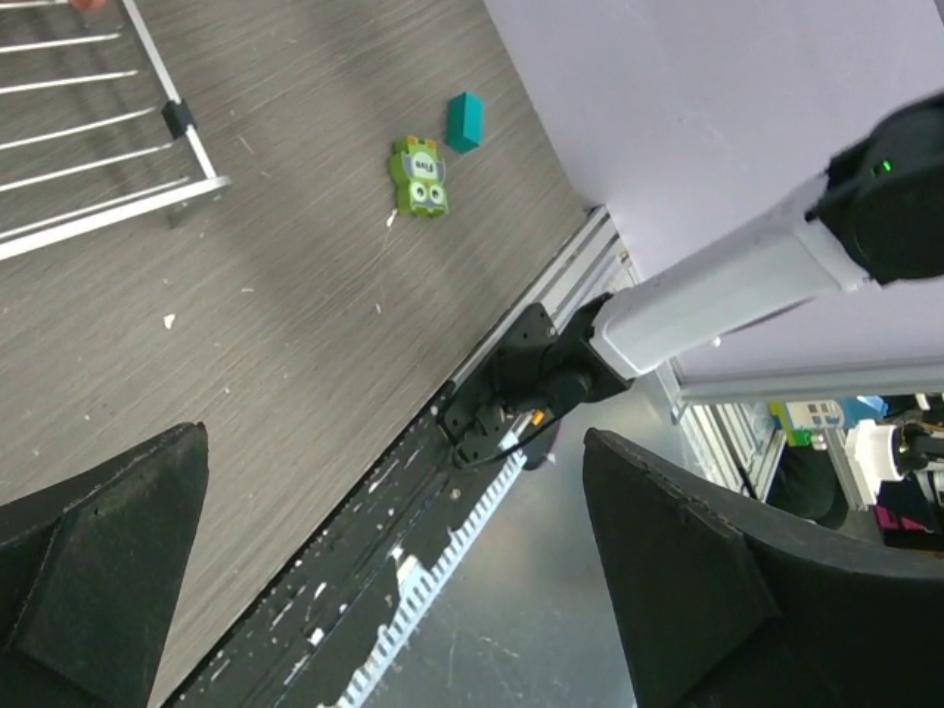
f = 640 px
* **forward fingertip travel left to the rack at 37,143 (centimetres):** 27.3
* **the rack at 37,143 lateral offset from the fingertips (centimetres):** left by 22.5
